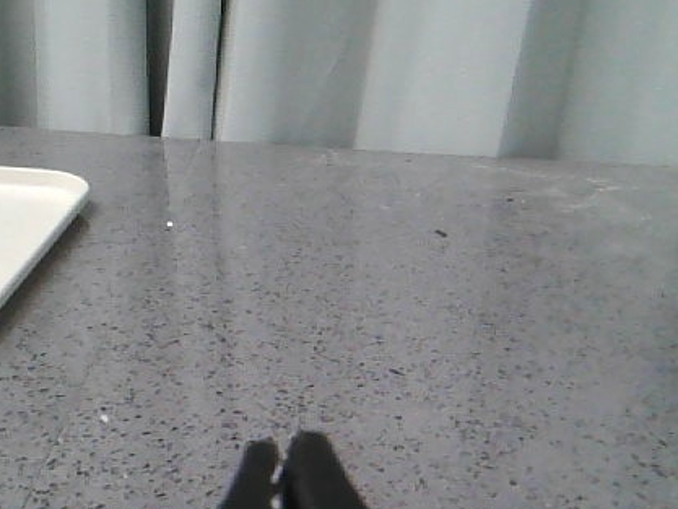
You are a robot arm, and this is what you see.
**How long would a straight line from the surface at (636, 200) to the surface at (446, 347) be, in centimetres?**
28.9 centimetres

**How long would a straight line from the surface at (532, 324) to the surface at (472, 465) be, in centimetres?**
12.2 centimetres

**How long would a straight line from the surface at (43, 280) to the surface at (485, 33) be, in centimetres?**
40.1 centimetres

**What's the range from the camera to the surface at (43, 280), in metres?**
0.378 metres

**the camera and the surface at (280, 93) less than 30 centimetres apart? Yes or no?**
No

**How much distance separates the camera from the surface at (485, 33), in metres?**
0.631 metres

